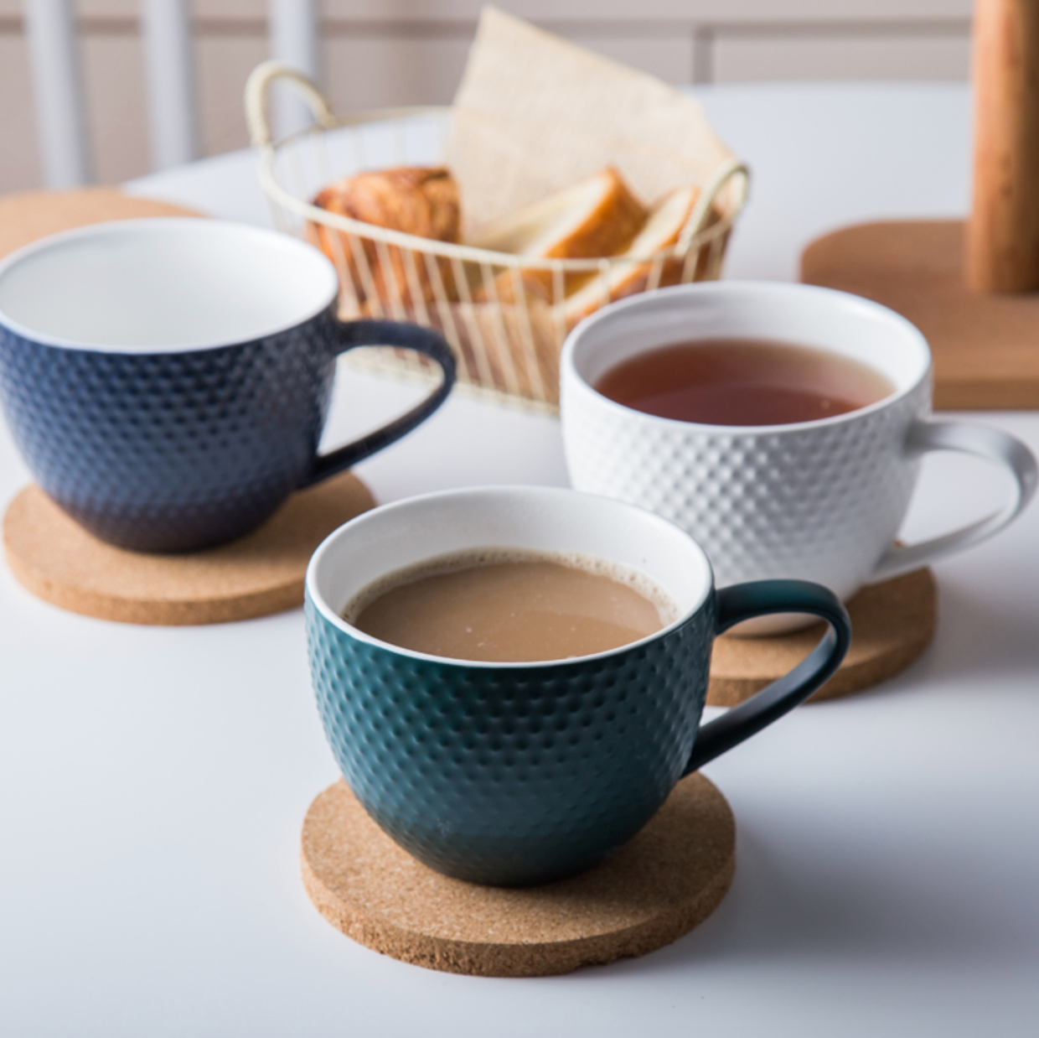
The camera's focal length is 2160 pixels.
Prompt: Let me know the length of the round cork coaster near [524, 915]. Answer in cm. Round it. Spell it out.
Response: Ten centimetres

Prompt: The wire basket near [457, 273] — depth? Answer in cm. Round it. Spell it out.
Response: Seventy-six centimetres

Prompt: How far off is the round cork coaster near [524, 915] from whoever took this picture? Answer in cm. Round it. Spell it out.
Response: Fifty-three centimetres

